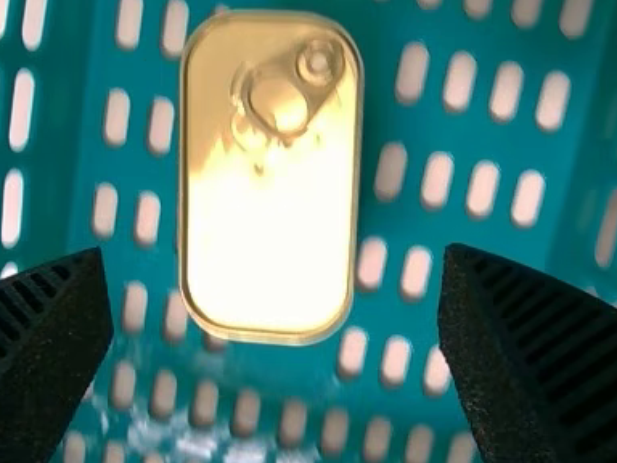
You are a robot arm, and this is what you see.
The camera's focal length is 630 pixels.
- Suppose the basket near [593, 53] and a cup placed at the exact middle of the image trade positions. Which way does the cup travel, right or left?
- right
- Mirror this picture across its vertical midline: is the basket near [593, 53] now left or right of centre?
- left
